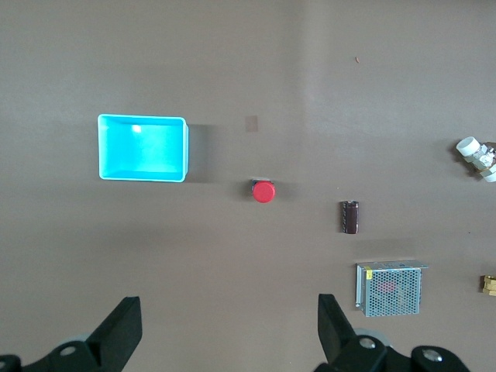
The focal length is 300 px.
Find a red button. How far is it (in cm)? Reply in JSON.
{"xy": [264, 189], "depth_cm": 52.4}
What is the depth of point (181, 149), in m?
0.581
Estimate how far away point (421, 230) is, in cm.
61.8
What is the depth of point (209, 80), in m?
0.562
